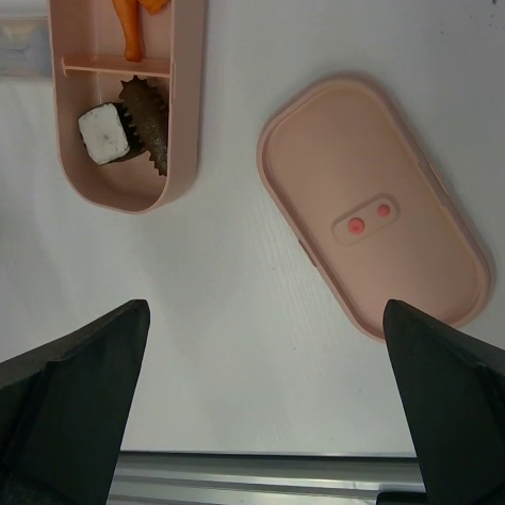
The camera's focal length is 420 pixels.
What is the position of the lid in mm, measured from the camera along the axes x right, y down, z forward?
(51, -53, 278)
